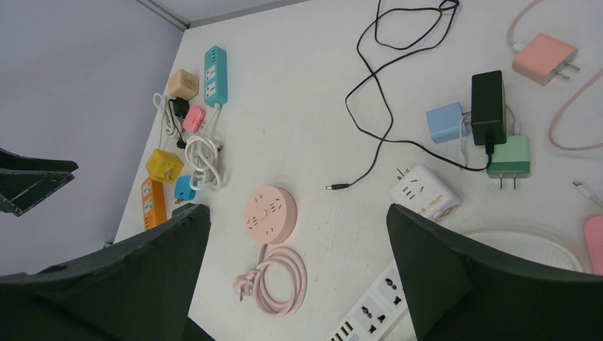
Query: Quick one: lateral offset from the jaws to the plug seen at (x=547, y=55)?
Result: 273 mm right, more or less.
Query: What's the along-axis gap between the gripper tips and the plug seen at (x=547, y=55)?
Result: Around 235 mm forward.
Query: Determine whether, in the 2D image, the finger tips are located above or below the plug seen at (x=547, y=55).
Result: The finger tips appear below the plug seen at (x=547, y=55) in the 2D image.
